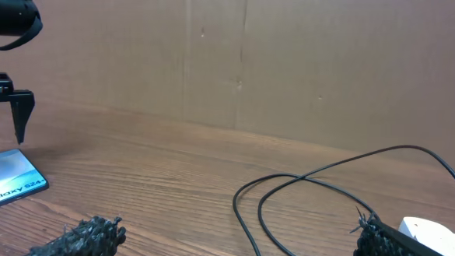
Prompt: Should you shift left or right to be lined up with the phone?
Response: left

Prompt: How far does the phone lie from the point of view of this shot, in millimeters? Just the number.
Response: 387

